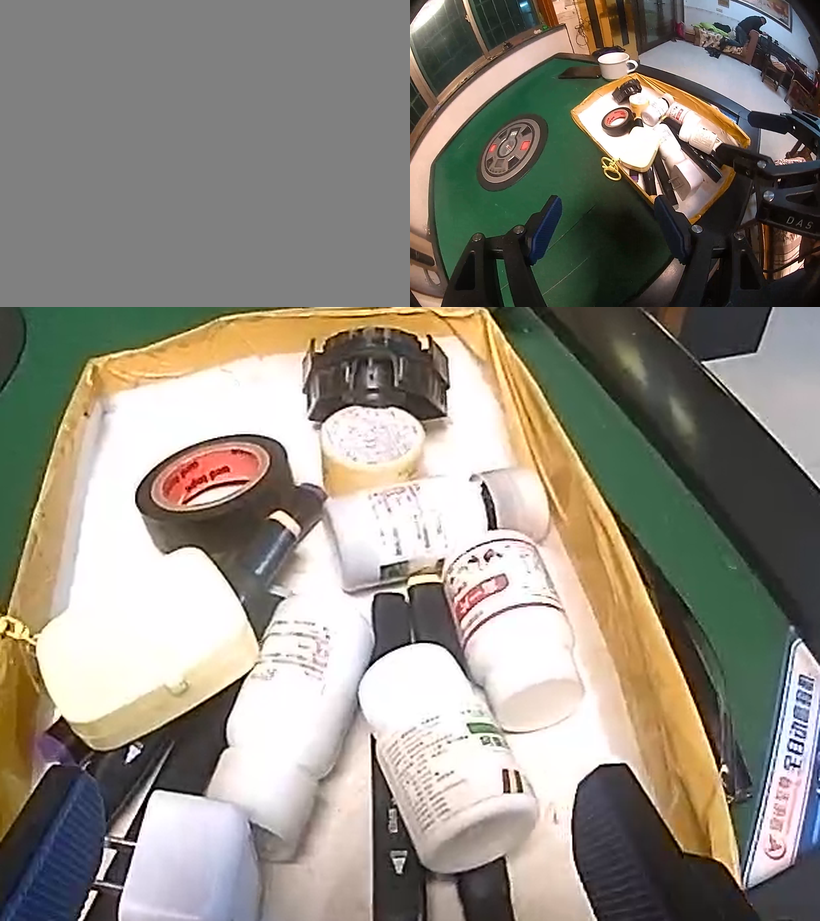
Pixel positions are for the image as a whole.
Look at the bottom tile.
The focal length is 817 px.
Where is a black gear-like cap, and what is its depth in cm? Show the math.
Pixel: (374, 366)
Edge pixels: (305, 376), (448, 376)
Apparent span = 448 - 305 = 143 px
Actual span: about 5.6 cm
Depth = focal length * actual span / apparent span = 817 * 5.6 / 143 = 32.0 cm
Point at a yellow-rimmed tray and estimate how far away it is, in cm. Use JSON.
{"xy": [47, 524], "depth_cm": 27.7}
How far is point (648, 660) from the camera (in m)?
0.209
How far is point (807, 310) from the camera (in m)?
1.891
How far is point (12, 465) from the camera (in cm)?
33.9
